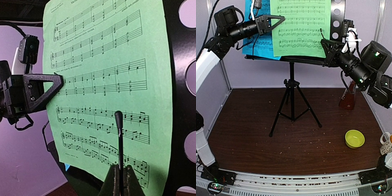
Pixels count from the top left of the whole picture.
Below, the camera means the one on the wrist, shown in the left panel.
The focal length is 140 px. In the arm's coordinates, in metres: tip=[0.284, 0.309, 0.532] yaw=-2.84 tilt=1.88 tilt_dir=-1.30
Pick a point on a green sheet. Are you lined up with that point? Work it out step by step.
Green sheet: pixel (104, 57)
Where the gripper would land if lowered straight down: (121, 170)
Error right in the picture ≈ -0.006 m
Error up in the picture ≈ 0.057 m
Picture right, in the arm's axes = (cos(yaw), sin(yaw)) = (cos(-2.84), sin(-2.84)) = (-0.955, -0.297)
Picture up, in the arm's axes = (-sin(yaw), cos(yaw)) = (0.297, -0.955)
Move = error right × picture right + error up × picture up = -0.006 × (-0.955, -0.297) + 0.057 × (0.297, -0.955) = (0.023, -0.053) m
Goal = tip + move = (0.284, 0.309) + (0.023, -0.053) = (0.307, 0.256) m
Length of the move = √(0.023² + (-0.053)²) = 0.058 m
Lined up (within 0.02 m)? 0.058 ≥ 0.02, so no
